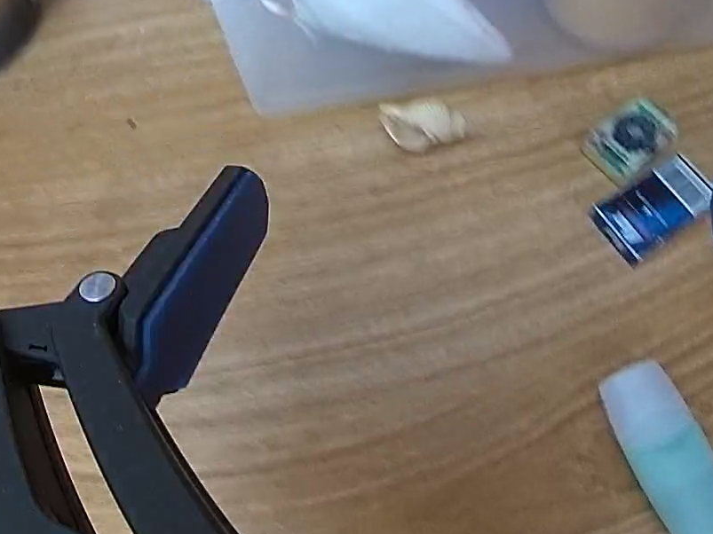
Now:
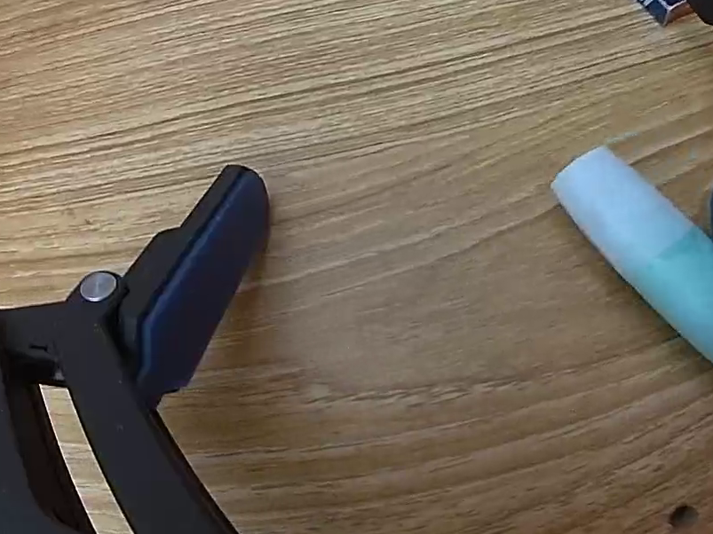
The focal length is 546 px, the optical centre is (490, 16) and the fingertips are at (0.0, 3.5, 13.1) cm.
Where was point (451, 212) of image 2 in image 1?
[469, 439]
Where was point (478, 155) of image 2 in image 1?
[485, 396]
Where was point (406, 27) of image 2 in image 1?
[418, 283]
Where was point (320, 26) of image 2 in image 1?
[344, 283]
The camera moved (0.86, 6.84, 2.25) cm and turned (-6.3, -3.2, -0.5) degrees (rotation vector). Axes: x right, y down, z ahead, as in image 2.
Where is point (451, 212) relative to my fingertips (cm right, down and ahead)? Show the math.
In image 1: (469, 439)
Lens distortion: too large to triangulate
Depth ≈ 11.7 cm
Right of the camera ≈ -0.9 cm
Down from the camera ≈ 4.4 cm
From the fingertips = (right, down, depth) - fingertips = (-0.9, 4.4, 11.7) - (0.0, 3.5, 13.1) = (-0.9, 0.9, -1.4) cm
Would the fingertips close on that exact spot? yes
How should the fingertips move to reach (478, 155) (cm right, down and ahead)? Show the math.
In image 1: (485, 396)
Lens distortion: too large to triangulate
Depth ≈ 12.8 cm
Right of the camera = (x - centre x) * depth / focal length = (478 - 490) * 12.8 / 546 = -0.3 cm
Down from the camera = (y - centre y) * depth / focal length = (155 - 16) * 12.8 / 546 = 3.3 cm
From the fingertips = (right, down, depth) - fingertips = (-0.3, 3.3, 12.8) - (0.0, 3.5, 13.1) = (-0.3, -0.2, -0.3) cm
Would the fingertips close on that exact spot? yes
